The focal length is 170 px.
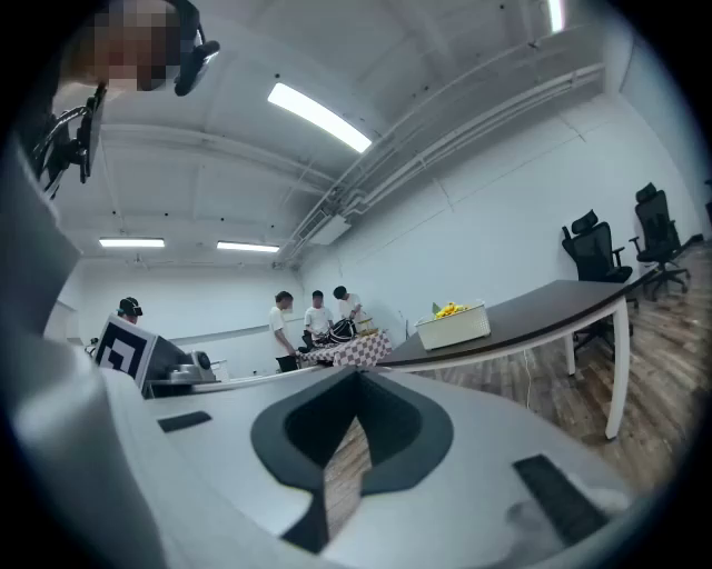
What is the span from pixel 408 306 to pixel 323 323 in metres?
1.41

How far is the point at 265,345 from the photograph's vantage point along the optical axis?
3.53 m

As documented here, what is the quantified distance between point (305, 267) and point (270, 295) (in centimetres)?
125.3

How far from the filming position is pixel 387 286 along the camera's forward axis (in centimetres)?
290.3

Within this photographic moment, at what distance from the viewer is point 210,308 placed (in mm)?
2982

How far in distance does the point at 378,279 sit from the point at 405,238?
0.87 metres

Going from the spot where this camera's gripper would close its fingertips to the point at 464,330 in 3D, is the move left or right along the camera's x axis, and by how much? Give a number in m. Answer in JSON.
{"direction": "right", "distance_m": 0.473}

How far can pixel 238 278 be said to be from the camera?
11.910 feet

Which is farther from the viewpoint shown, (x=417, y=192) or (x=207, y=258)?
(x=207, y=258)

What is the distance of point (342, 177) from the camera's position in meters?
2.09

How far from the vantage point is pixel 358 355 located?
1728mm

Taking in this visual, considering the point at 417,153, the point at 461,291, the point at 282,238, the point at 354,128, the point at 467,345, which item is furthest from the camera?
the point at 282,238

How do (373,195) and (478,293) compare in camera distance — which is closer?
(478,293)

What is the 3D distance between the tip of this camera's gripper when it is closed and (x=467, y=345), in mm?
702

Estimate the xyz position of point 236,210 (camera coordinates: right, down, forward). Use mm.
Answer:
(-2165, -1253, 2486)

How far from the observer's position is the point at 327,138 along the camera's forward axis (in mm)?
1944

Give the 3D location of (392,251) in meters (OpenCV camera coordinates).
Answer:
(0.599, -0.495, 2.819)

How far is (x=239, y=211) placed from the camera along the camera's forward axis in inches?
100.03

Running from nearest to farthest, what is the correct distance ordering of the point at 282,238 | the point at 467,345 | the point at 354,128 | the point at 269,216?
the point at 467,345, the point at 354,128, the point at 269,216, the point at 282,238

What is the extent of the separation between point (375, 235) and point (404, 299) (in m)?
1.28

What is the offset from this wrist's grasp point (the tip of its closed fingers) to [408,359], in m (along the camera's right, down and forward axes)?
(0.243, 0.310, 0.599)

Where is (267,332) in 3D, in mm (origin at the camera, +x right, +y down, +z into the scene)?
(-2180, 1277, 3682)

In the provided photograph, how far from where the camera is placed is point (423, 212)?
7.872ft

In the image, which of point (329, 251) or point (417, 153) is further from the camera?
point (329, 251)

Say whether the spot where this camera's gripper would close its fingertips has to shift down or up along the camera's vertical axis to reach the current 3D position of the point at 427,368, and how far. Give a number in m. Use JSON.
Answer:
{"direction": "down", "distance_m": 0.331}

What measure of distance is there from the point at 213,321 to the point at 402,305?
3.93m

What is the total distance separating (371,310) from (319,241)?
1.75 metres
